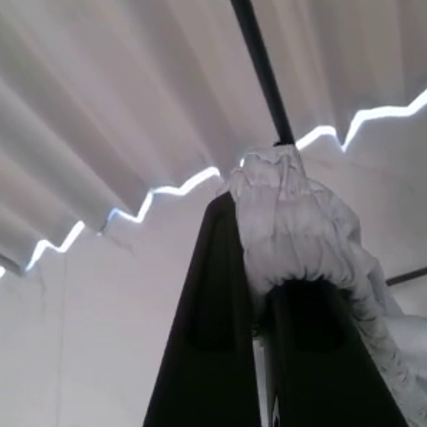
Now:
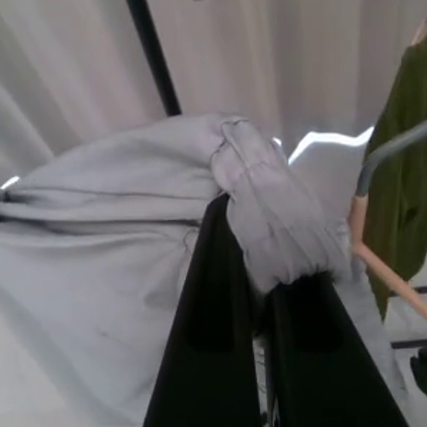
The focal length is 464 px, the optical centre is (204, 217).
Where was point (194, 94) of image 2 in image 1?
[237, 99]
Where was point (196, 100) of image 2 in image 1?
[241, 106]
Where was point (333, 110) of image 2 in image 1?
[383, 83]
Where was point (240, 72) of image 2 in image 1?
[281, 67]
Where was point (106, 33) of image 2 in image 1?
[149, 58]
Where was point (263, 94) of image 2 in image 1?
[307, 85]
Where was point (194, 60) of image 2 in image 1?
[235, 66]
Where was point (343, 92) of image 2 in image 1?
[387, 63]
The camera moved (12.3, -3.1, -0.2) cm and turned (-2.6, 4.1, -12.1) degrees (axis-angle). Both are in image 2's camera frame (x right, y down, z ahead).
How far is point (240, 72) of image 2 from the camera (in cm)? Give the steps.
In image 1: (281, 67)
Lens distortion: small
Corrected for the turn = (281, 67) rotated by (2.6, -4.1, 12.1) degrees = (280, 62)
Shift in x = 280 - 240 = 40 px
Pixels from centre = 280 - 204 = 76 px
Depth = (focal length * move right - pixels from centre * move ahead) / shift = (464 * 12.3 - 76 * (-0.2)) / 40 = (5707.2 - (-15.2)) / 40 = 5722.4 / 40 = 143.1 cm
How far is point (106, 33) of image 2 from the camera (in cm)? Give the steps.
In image 1: (149, 58)
Lens distortion: small
Corrected for the turn = (149, 58) rotated by (2.6, -4.1, 12.1) degrees = (152, 21)
Shift in x = 152 - 106 = 46 px
Pixels from centre = 152 - 204 = -52 px
Depth = (focal length * move right - pixels from centre * move ahead) / shift = (464 * 12.3 - (-52) * (-0.2)) / 46 = (5707.2 - 10.4) / 46 = 5696.8 / 46 = 123.8 cm
